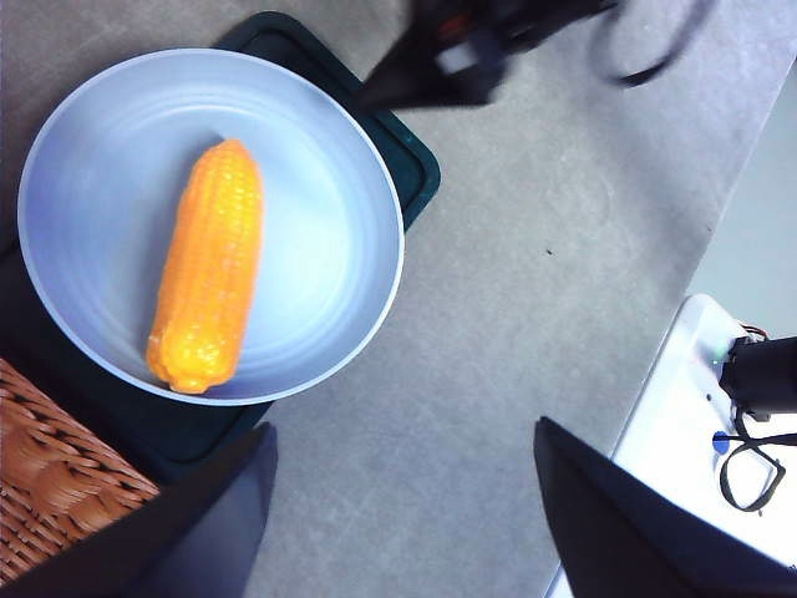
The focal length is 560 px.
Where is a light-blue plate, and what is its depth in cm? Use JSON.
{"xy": [325, 187], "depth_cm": 36.9}
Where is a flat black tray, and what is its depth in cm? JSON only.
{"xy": [411, 163], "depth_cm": 40.2}
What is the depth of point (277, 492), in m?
0.328
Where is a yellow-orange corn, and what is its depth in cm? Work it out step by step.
Pixel: (209, 280)
Edges: (182, 393), (242, 143)
Apparent span = sqrt((242 - 182)^2 + (393 - 143)^2) = 257 px
True span ≈ 13.9 cm
Distance from the camera = focal length * true span / apparent span = 560 * 13.9 / 257 = 30.3 cm
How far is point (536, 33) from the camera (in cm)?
26.8
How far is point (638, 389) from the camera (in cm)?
45.4
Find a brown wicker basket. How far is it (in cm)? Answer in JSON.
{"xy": [50, 474], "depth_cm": 25.5}
